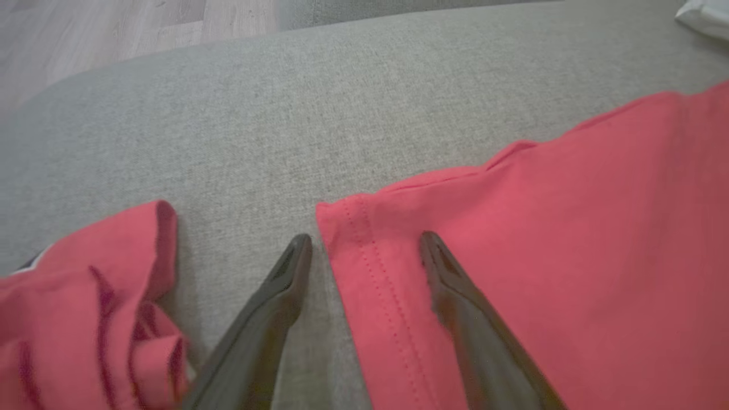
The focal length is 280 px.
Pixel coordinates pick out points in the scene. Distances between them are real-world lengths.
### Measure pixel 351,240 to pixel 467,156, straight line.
6.2 cm

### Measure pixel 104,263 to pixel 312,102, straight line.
10.8 cm

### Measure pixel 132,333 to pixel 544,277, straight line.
12.2 cm

